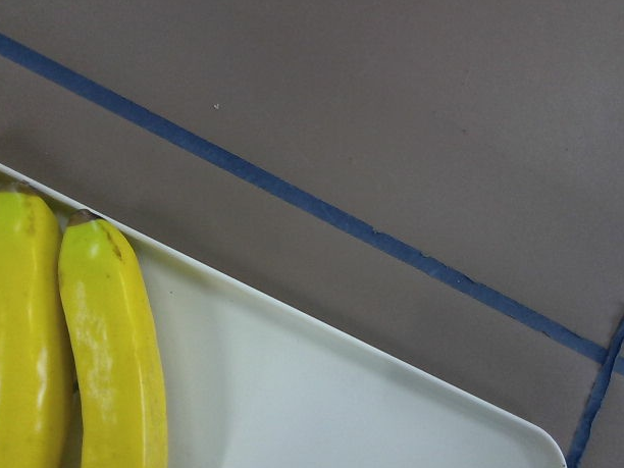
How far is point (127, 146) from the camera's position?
0.25 meters

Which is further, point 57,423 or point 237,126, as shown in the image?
point 237,126

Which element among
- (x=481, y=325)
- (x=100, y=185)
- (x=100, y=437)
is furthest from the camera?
(x=481, y=325)

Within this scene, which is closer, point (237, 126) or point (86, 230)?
point (86, 230)

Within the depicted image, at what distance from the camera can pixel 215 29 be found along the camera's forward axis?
0.26m

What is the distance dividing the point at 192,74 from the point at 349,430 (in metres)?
0.21

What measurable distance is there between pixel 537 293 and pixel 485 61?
0.465ft

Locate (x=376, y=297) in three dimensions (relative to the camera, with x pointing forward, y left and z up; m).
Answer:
(0.263, -0.036, -0.035)

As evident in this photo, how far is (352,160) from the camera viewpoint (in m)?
0.27

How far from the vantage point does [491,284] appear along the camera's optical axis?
27.5 cm

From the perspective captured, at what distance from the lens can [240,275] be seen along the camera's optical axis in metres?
0.25

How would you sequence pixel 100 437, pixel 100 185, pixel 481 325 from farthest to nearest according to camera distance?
pixel 481 325
pixel 100 185
pixel 100 437

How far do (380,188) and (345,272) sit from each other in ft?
0.17

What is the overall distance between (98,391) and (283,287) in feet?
0.33

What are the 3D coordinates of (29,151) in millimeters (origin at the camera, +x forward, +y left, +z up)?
(240, 143, 42)

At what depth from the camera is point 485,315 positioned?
0.896 ft

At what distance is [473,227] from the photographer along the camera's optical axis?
276mm

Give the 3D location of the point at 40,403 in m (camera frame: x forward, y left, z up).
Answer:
(0.199, 0.114, -0.071)

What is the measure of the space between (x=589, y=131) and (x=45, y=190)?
12.24 inches

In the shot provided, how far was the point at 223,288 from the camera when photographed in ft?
0.81

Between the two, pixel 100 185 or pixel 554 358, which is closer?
pixel 100 185

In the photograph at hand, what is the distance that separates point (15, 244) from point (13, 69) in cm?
10.0

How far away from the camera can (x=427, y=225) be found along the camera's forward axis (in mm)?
271
